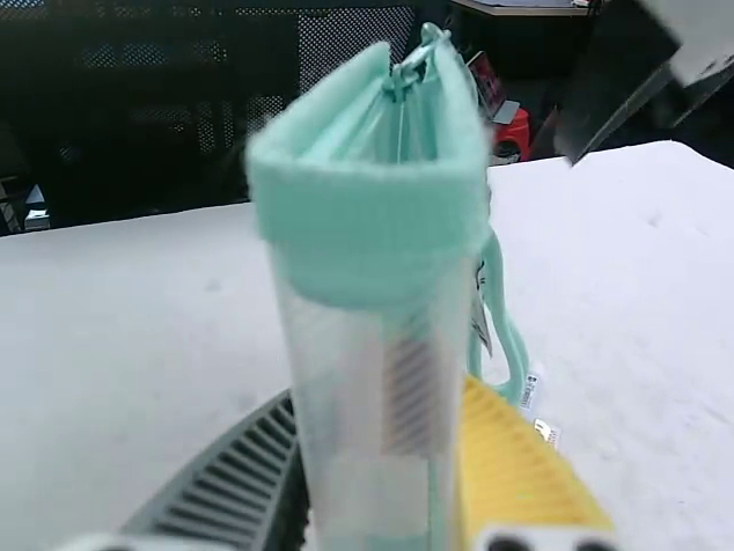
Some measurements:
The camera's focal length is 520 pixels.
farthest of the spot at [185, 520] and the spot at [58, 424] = The spot at [58, 424]
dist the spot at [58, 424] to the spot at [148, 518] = 24 cm
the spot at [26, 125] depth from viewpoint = 52 cm
